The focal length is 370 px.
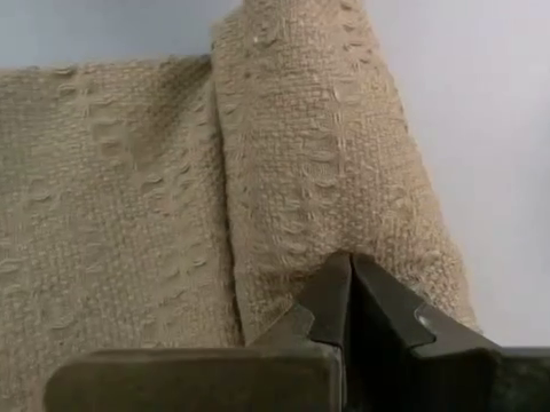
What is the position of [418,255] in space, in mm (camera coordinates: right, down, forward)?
(39, 14, 98)

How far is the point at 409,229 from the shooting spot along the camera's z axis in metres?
0.099

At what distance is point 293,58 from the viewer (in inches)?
4.37

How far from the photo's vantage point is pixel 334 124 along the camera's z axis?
4.14 inches

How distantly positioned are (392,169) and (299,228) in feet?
0.103

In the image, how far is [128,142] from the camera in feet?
0.413

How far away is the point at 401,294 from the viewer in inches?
2.98

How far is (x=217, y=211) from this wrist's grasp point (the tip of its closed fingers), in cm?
4.6

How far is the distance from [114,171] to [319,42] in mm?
76

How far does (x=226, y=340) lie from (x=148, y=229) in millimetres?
43

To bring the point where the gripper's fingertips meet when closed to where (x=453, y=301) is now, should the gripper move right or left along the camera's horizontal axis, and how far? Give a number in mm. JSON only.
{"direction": "right", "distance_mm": 27}

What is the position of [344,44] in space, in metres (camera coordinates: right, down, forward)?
(0.022, -0.051, 0.114)

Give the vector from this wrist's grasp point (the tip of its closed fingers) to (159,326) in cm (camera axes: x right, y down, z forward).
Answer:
(-5.6, 1.7, 0.8)

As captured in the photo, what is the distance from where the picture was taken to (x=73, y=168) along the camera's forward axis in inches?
4.80

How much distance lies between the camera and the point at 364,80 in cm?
11.3

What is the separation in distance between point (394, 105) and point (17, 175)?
11.6cm

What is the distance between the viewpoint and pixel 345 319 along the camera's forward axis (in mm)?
69

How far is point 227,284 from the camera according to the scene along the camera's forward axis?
0.381ft

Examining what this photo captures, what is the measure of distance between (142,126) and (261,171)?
4.6cm

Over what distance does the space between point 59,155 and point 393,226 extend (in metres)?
0.104

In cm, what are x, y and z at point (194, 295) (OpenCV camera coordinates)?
(-2.5, 2.8, 11.7)
